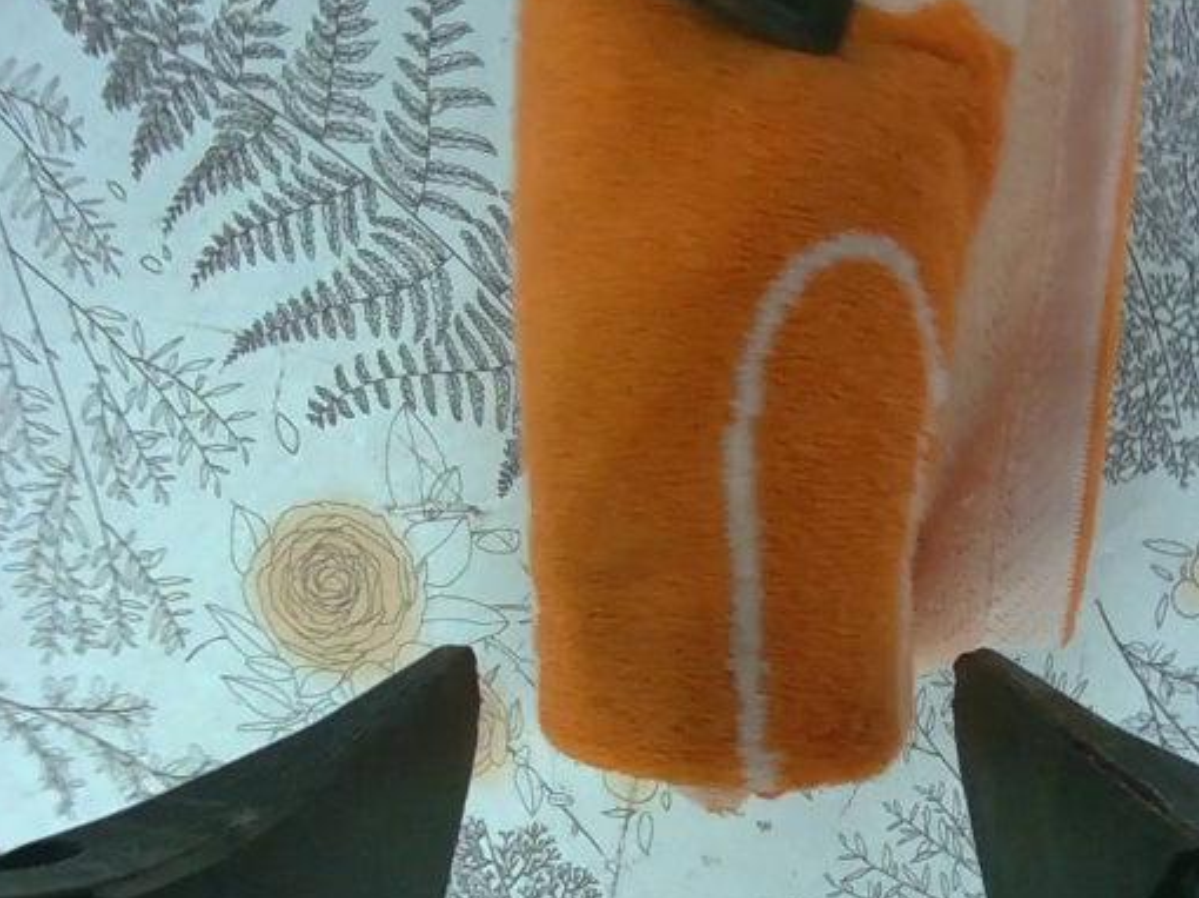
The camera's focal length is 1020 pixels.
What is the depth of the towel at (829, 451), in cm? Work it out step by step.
Physical span ≈ 10.3 cm
Endpoints: (829, 57), (829, 783)
Apparent span = 783 - 57 = 726 px
Depth = focal length * physical span / apparent span = 1020 * 10.3 / 726 = 14.5 cm
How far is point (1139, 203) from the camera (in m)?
0.205
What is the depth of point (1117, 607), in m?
0.219
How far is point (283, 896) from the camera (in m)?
0.084
